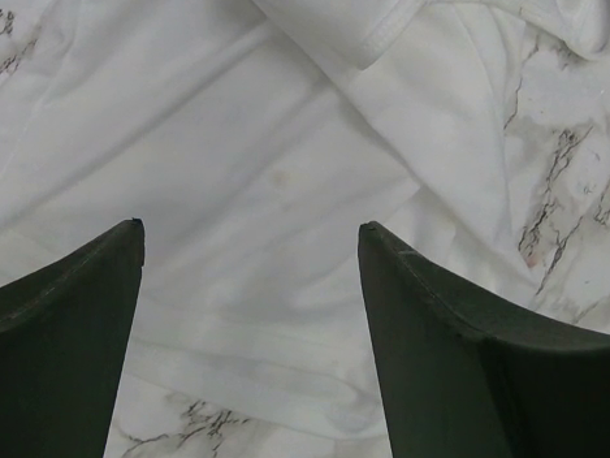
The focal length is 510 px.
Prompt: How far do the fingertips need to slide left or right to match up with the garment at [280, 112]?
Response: About 10 mm to the right.

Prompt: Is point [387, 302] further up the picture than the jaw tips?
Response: No.

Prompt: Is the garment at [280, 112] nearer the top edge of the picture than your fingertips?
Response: Yes.

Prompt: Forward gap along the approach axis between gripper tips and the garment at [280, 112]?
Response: Around 76 mm to go.

